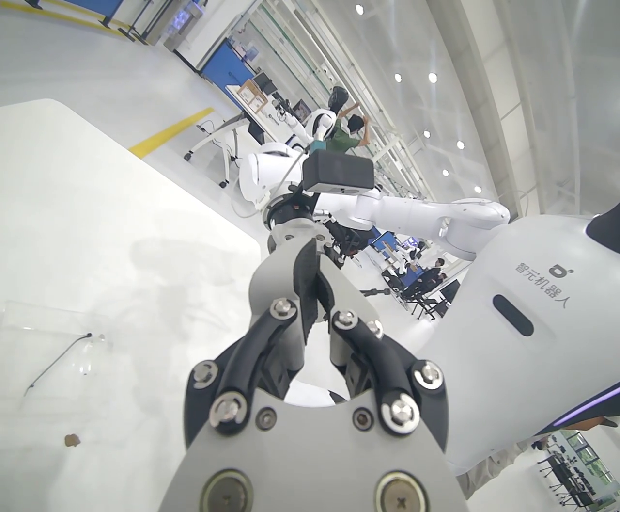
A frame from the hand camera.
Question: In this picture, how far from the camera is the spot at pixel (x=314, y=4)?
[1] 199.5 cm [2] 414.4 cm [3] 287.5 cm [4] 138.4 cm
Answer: 2

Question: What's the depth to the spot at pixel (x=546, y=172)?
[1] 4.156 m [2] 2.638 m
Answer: 1

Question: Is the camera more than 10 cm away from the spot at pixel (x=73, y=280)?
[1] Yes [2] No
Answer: 1

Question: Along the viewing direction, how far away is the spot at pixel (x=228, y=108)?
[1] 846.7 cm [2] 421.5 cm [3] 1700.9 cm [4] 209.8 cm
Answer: 2

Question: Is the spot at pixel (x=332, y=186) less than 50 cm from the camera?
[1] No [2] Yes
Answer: 2

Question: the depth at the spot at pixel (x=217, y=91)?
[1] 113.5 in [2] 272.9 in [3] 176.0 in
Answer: 3

